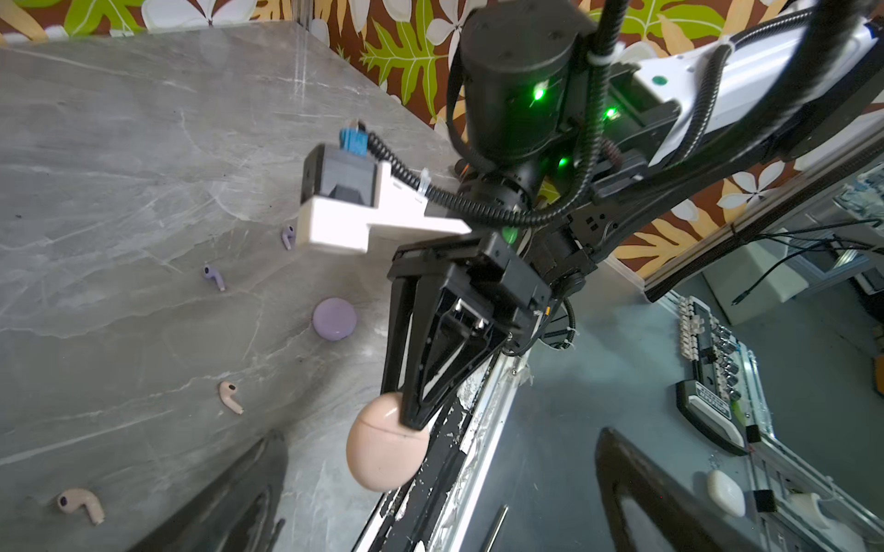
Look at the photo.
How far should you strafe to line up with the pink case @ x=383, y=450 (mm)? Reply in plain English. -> The arm's lateral step to align the jaws with the pink case @ x=383, y=450 is 31 millimeters to the left.
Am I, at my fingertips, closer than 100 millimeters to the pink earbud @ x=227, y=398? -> no
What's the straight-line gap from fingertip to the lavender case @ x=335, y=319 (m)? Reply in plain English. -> The lavender case @ x=335, y=319 sits 0.296 meters from the gripper's fingertips.
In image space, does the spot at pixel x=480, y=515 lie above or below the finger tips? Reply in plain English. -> In the photo, the spot at pixel x=480, y=515 is below the finger tips.
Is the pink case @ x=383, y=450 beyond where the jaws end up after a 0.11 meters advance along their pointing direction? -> no
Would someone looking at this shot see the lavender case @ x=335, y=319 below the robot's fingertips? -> No.
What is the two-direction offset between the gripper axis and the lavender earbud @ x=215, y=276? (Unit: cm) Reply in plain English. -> The alignment correction needed for the lavender earbud @ x=215, y=276 in the gripper's frame is 25.4 centimeters to the left and 7.3 centimeters down.
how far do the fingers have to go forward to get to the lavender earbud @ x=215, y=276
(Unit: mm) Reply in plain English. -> In the gripper's forward direction, the gap from the tips to the lavender earbud @ x=215, y=276 measures 250 millimeters.
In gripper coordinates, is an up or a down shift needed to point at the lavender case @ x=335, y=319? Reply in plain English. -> To aim directly at the lavender case @ x=335, y=319, the end effector must shift, in its own frame, down.
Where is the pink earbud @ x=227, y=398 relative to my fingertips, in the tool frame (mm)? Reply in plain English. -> In the end effector's own frame, reaching the pink earbud @ x=227, y=398 takes a move of 203 millimeters to the left, 146 millimeters down and 152 millimeters forward.
